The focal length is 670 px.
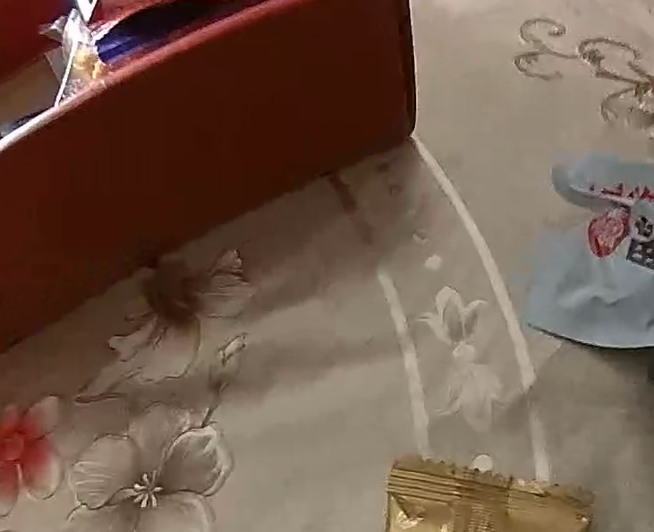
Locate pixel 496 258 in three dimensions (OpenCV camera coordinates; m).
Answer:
(0.047, -0.003, 0.185)

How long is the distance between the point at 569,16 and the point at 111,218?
7.27 inches

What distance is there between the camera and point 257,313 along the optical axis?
0.624 ft

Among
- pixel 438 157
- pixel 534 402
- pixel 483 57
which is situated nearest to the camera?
pixel 534 402

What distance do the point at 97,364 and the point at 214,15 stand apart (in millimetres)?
109

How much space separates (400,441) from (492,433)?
0.076 ft

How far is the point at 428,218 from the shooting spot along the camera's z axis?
0.197 meters

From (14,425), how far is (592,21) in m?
0.250

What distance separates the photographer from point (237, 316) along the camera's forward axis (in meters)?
0.191

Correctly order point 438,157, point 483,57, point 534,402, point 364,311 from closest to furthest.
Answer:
point 534,402, point 364,311, point 438,157, point 483,57

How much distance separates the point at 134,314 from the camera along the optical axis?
0.199m

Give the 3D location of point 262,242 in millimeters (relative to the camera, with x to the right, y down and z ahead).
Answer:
(-20, -8, 204)

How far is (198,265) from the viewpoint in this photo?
0.669ft

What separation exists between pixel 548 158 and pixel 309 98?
78 mm

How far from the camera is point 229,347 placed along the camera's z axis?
186 millimetres

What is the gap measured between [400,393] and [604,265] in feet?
0.213

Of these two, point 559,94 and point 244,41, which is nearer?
point 244,41

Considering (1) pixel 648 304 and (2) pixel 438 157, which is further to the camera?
(2) pixel 438 157

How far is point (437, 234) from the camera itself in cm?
19.3

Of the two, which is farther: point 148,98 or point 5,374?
point 5,374

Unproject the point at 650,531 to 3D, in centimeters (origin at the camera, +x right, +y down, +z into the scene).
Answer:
(7.7, 6.1, 13.6)

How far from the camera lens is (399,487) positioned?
0.153 m

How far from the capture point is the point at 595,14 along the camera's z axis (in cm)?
24.2
